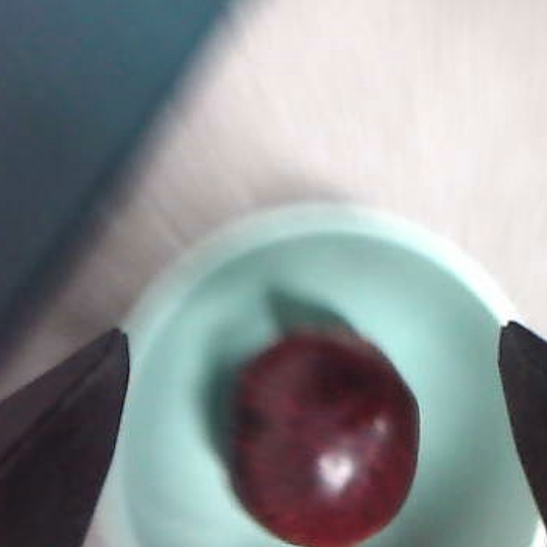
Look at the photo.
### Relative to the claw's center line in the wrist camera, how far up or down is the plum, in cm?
5.9 cm down

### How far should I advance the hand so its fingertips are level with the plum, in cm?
Roughly 4.6 cm

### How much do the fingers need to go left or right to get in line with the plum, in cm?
0.1 cm to the right

